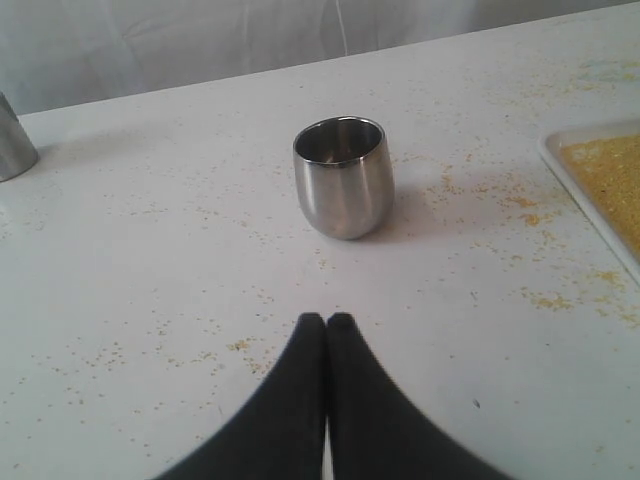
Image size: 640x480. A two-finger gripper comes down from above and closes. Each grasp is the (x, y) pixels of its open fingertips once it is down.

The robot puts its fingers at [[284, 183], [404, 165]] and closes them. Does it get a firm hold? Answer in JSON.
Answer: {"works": true}

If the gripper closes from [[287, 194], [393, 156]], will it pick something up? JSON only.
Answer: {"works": true}

